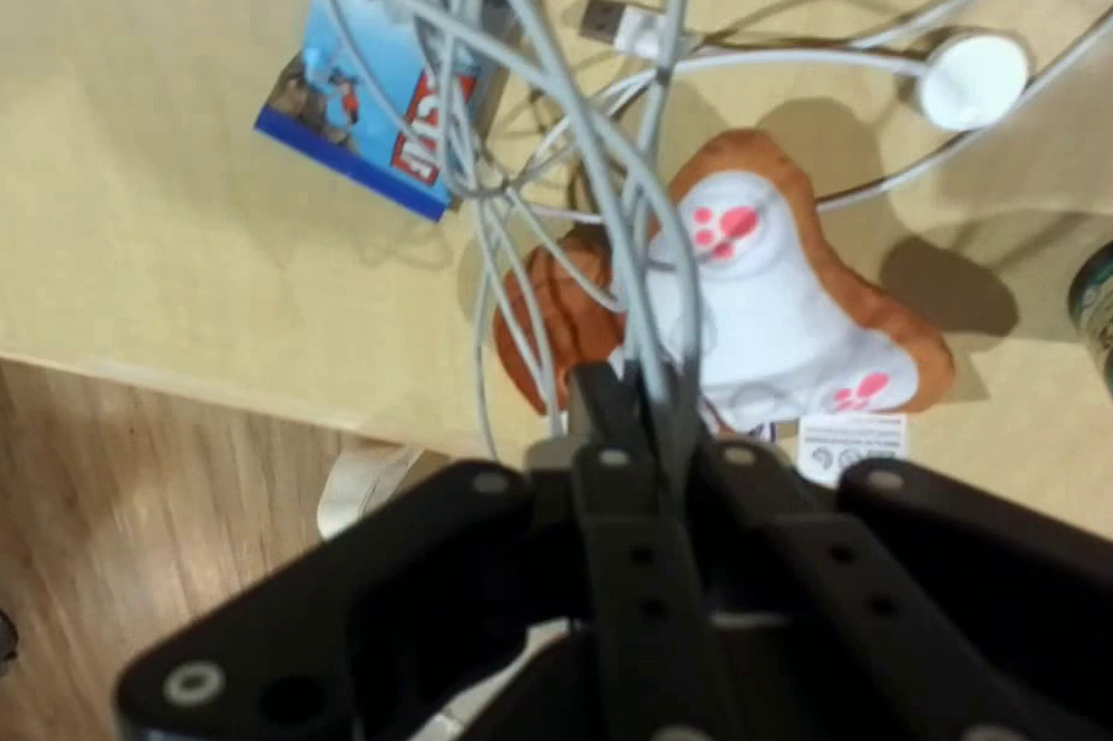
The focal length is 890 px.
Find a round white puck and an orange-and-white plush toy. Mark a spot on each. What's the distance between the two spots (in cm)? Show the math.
Round white puck: at (972, 80), depth ≈ 25.7 cm
Orange-and-white plush toy: at (767, 289), depth ≈ 25.3 cm
Offset across the image ≈ 8.6 cm
Depth offset = 25.7 - 25.3 = 0.4 cm
Straight-line distance = √(offset across the image² + depth offset²) = √(8.6² + 0.4²) = 8.6 cm
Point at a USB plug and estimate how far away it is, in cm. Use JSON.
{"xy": [641, 30], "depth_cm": 27.5}
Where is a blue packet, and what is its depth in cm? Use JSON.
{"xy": [389, 79], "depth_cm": 28.7}
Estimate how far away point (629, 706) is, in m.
0.074
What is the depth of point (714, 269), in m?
0.252
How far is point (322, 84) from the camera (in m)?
0.299
